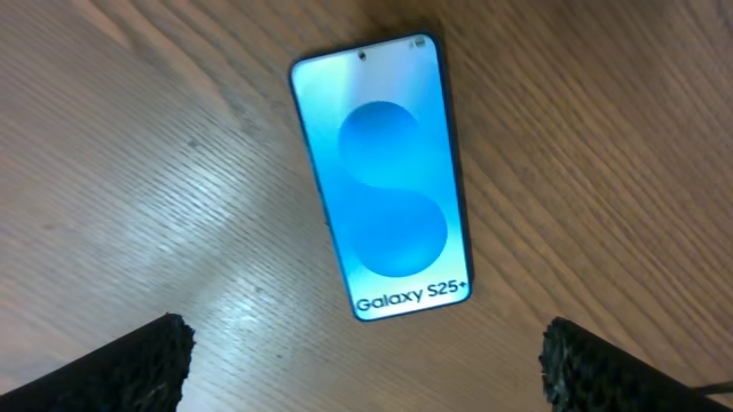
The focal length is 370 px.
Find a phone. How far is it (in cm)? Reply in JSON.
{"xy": [370, 87], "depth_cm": 18.6}
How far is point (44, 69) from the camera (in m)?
0.18
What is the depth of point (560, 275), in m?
0.24
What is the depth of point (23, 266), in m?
0.21
